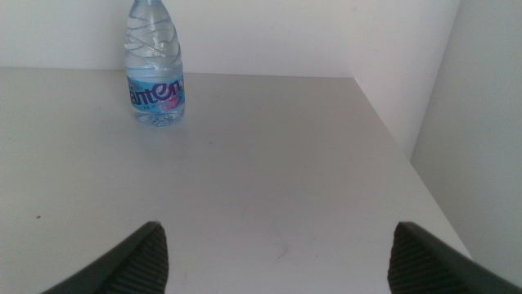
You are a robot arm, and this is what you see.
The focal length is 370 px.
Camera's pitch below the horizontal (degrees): 31
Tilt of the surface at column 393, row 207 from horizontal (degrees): 0
